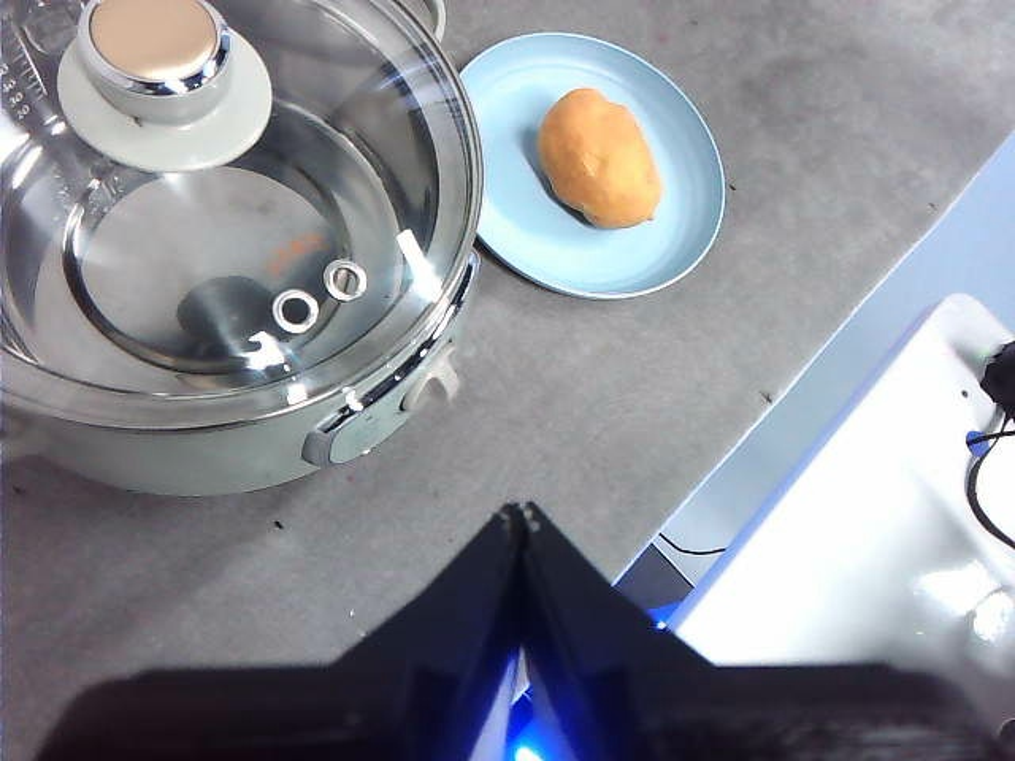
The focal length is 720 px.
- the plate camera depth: 49.9 cm.
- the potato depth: 45.1 cm.
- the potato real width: 6.9 cm.
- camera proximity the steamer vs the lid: The steamer.
